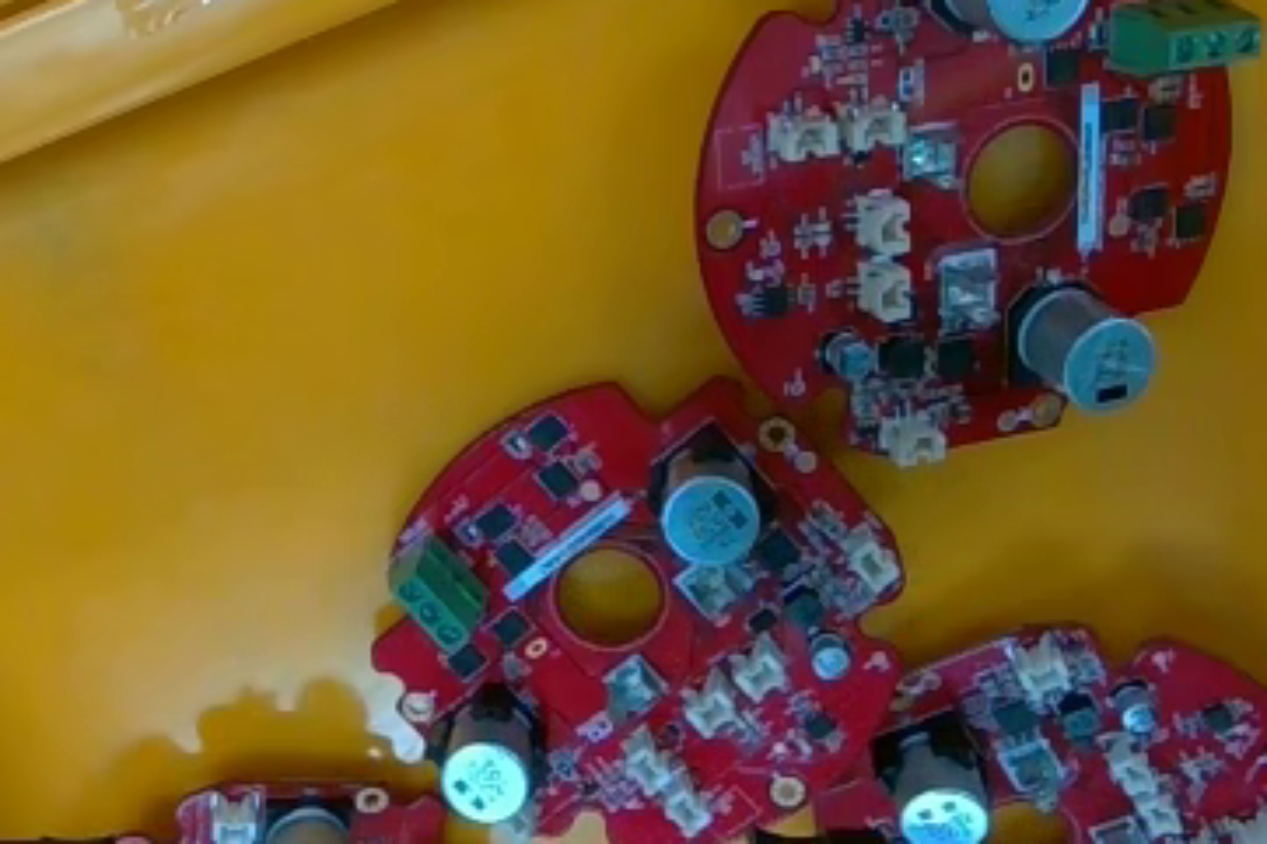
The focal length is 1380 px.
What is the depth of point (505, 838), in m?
0.27
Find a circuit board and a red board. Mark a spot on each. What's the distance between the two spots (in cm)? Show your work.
Circuit board: at (740, 695), depth ≈ 24.6 cm
Red board: at (1212, 747), depth ≈ 24.8 cm
Offset across the image ≈ 8.8 cm
Depth offset = 24.8 − 24.6 = 0.2 cm
Total distance = √(offset across the image² + depth offset²) = √(8.8² + 0.2²) = 8.8 cm
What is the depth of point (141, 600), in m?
0.26
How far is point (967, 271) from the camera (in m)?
0.22
